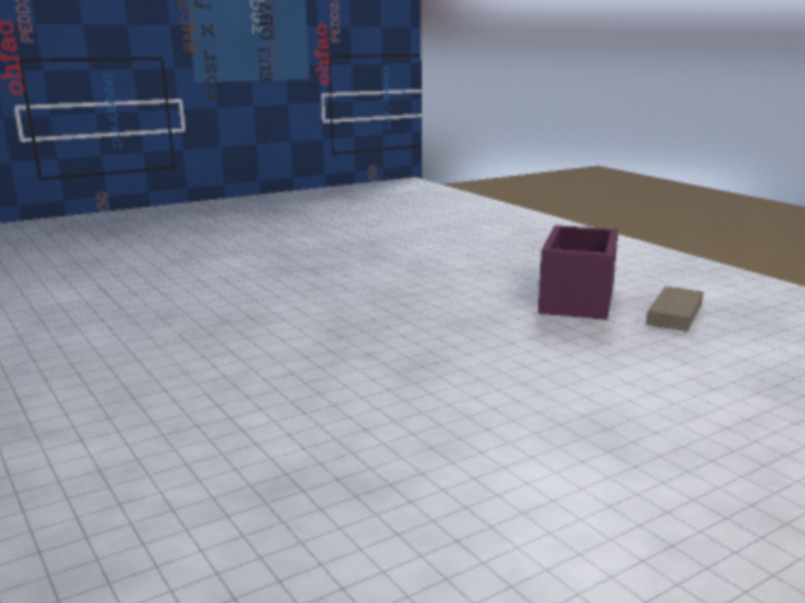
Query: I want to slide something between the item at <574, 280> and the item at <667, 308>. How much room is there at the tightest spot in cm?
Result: 3.0cm
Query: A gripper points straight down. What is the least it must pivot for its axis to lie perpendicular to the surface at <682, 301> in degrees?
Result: 1 deg
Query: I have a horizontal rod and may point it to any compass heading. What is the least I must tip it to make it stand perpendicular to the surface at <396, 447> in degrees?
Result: 90 deg
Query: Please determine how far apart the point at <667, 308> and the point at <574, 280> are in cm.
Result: 7.6cm
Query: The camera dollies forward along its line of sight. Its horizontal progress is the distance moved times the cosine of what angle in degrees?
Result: 19 deg
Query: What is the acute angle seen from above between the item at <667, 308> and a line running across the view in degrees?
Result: 62 deg
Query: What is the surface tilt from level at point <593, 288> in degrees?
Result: 90 deg
